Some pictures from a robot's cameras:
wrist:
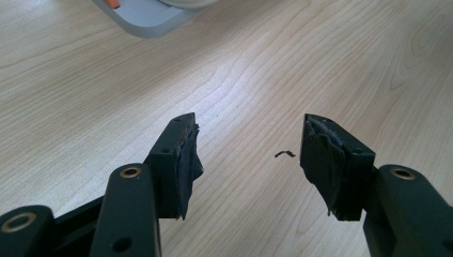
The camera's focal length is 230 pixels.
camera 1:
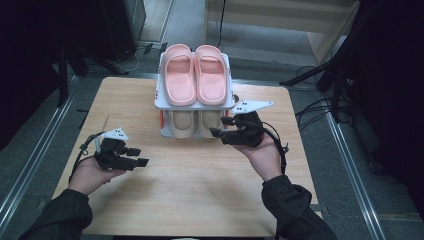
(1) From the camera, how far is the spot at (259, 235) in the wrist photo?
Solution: About 6.1 in.
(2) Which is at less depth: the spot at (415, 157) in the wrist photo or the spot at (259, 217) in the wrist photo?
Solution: The spot at (259, 217) in the wrist photo.
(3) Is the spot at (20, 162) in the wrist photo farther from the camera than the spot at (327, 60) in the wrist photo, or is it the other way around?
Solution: The spot at (327, 60) in the wrist photo.
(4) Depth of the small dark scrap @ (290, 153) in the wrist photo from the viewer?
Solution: About 7.2 in.
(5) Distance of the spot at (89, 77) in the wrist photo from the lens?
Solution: About 6.5 in.
